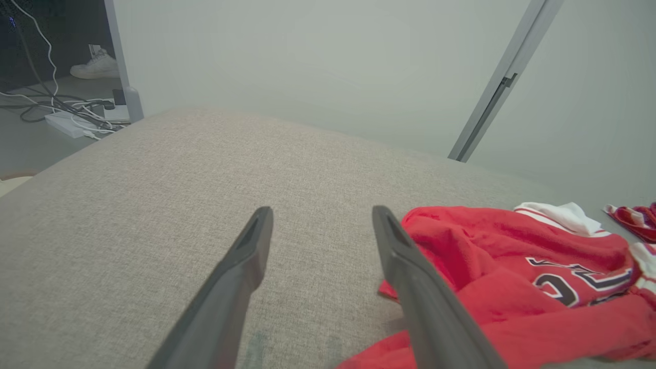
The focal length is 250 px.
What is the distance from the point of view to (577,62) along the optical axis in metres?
0.569

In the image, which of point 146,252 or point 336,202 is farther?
point 336,202

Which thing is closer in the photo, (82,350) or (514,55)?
(82,350)

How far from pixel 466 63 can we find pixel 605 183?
60.3cm

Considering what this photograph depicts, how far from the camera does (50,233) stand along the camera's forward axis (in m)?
0.185

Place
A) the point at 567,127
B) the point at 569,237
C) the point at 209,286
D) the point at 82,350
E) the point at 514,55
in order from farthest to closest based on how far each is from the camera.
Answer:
the point at 567,127, the point at 514,55, the point at 569,237, the point at 82,350, the point at 209,286

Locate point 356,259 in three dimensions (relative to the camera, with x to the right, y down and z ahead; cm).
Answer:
(2.4, 6.4, 20.7)

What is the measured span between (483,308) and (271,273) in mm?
139

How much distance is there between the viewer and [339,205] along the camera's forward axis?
25.8 cm

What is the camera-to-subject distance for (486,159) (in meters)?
0.738

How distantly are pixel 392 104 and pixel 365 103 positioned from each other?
0.228ft

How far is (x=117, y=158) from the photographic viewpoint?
273mm

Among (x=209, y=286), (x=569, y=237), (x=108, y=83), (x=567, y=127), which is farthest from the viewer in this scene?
(x=108, y=83)

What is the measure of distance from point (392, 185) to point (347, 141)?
0.130m

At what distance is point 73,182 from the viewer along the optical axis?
0.235m

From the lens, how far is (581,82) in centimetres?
59.2

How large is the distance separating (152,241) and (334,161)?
8.47 inches

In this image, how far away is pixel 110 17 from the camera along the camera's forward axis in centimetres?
59.7

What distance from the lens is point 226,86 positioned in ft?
2.253

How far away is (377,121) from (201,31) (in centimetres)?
50.1

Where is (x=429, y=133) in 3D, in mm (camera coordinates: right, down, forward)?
(284, -130, 702)

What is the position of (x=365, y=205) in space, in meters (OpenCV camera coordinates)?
(0.040, 0.026, 0.265)

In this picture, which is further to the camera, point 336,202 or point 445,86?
point 445,86
